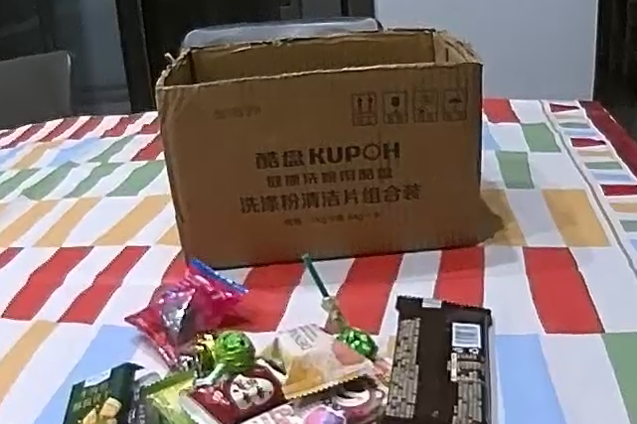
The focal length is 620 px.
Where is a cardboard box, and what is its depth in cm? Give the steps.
Position in the image: (340, 143)
Endpoints: (165, 162), (480, 132)
Size in the image = sqrt((480 - 165)**2 + (162 - 132)**2) = 316 px
Physical size ~ 22.8 cm
Distance from the camera = focal length * physical size / size in the image = 620 * 22.8 / 316 = 44.7 cm
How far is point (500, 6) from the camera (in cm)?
148.6
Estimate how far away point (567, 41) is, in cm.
151.6
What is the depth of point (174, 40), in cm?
349.5
